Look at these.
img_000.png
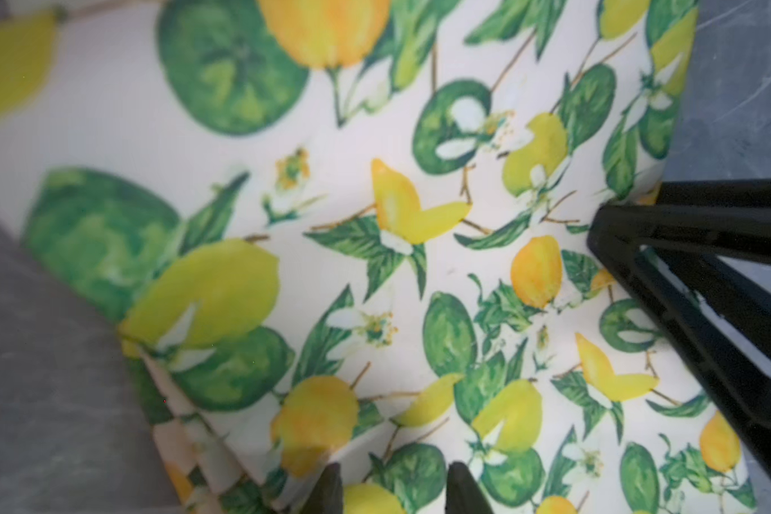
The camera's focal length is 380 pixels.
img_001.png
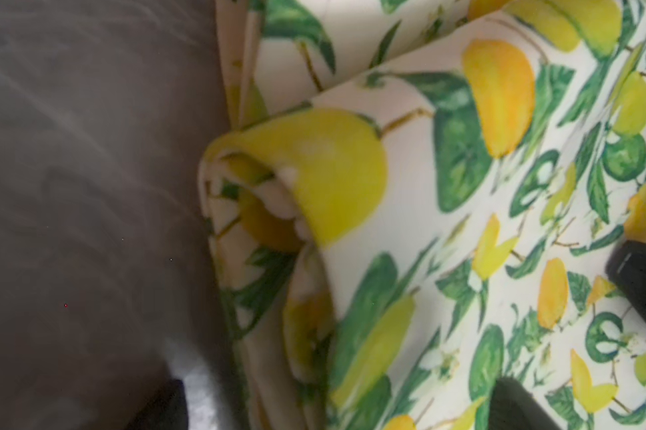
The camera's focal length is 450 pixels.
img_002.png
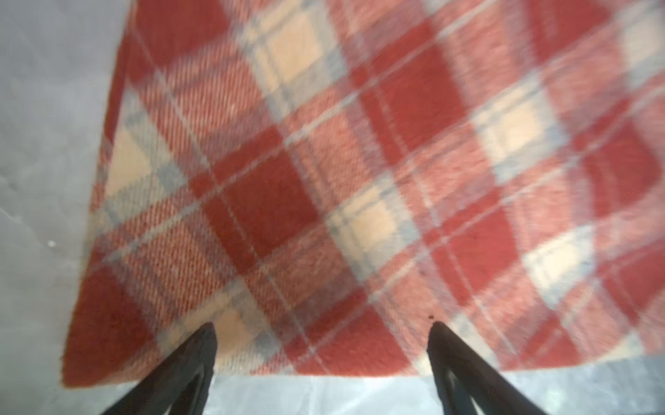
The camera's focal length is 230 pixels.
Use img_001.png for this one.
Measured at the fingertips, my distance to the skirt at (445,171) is 5.4 centimeters.
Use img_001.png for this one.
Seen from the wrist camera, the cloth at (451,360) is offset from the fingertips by 2.9 centimeters to the right.
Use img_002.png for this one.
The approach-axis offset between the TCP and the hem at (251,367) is 1.7 centimeters.
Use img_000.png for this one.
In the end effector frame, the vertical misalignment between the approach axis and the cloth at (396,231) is 5.7 centimeters up.
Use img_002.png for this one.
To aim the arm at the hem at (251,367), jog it 3.9 centimeters to the left and 4.7 centimeters down.
